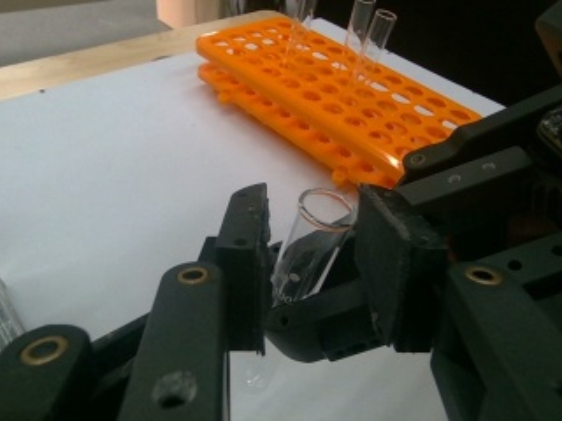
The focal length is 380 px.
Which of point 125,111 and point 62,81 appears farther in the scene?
point 62,81

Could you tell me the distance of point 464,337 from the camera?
62 mm

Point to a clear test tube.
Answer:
(306,251)

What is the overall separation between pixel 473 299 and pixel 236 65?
0.31 meters

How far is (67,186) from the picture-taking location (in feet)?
0.87

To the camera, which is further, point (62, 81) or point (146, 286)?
point (62, 81)

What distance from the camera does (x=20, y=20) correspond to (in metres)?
1.89

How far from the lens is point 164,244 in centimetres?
24.4

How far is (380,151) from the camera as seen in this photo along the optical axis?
26.5cm

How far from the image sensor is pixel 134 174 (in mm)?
284

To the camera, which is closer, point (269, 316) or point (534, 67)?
point (269, 316)

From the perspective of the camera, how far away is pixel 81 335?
60 mm

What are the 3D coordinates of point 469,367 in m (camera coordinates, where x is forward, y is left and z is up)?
(0.066, -0.032, -0.027)

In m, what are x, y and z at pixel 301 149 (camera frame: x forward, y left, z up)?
(0.333, -0.017, 0.053)

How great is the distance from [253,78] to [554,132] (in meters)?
0.25

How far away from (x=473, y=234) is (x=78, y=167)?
0.877 feet

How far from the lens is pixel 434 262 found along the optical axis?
7.2cm

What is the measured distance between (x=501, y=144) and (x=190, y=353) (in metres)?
0.12
